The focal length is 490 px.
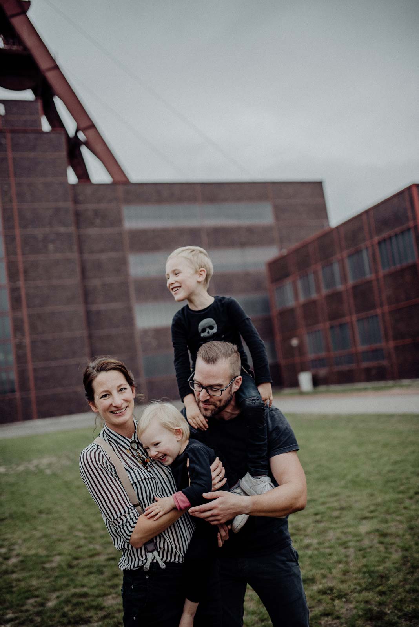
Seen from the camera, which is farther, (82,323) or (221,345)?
(82,323)

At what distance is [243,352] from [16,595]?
3395mm

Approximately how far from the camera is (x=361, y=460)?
8.69 metres

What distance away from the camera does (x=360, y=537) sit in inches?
207

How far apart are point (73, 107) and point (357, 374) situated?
1173 inches

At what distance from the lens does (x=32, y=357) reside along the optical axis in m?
35.2

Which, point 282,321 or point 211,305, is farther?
point 282,321

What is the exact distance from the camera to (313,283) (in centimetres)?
3309

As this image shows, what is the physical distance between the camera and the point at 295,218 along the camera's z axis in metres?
43.1

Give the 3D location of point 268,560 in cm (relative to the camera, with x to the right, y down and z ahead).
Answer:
(29, 122, 242)

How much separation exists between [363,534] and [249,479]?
3.60 meters

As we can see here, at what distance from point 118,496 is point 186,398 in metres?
0.91

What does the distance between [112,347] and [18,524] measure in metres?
31.2

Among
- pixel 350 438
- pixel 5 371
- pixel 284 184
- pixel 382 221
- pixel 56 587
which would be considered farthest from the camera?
pixel 284 184

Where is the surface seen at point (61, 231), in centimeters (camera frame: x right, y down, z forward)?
(-1109, -614, 3666)

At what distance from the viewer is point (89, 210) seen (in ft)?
127

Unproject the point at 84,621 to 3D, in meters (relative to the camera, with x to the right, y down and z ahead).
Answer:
(-1.02, 2.53, 4.02)

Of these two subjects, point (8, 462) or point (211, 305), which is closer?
point (211, 305)

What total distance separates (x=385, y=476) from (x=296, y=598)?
559 cm

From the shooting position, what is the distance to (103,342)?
37.9m

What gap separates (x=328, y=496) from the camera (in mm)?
6891

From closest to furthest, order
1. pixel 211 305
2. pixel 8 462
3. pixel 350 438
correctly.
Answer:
pixel 211 305
pixel 350 438
pixel 8 462

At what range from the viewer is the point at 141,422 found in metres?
2.31
